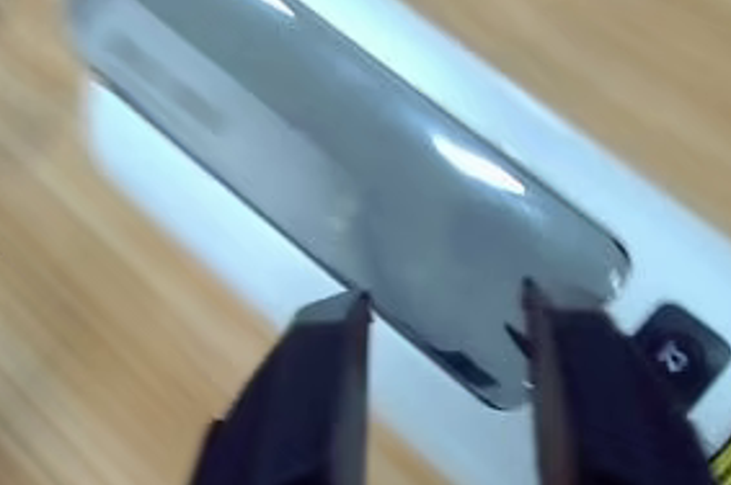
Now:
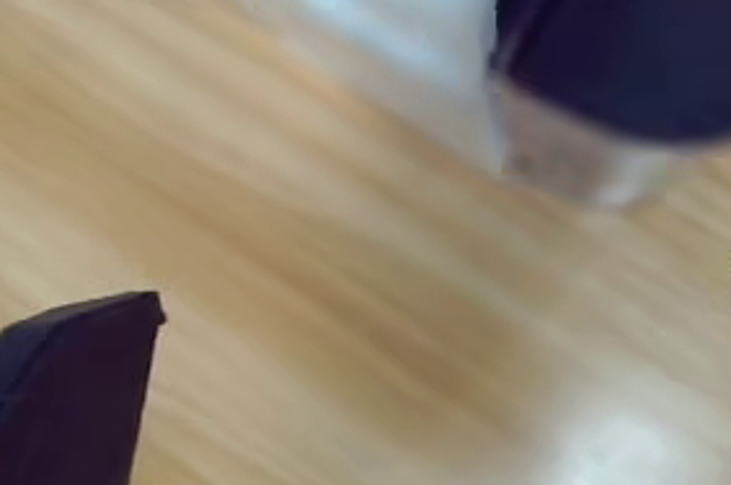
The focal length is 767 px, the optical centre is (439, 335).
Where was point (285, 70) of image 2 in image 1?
hidden
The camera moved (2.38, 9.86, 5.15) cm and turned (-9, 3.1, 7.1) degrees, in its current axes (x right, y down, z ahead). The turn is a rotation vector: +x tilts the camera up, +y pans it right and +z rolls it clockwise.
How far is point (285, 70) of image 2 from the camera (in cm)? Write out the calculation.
In image 1: hidden, so can't triangulate
Depth by eye ≈ 36.2 cm
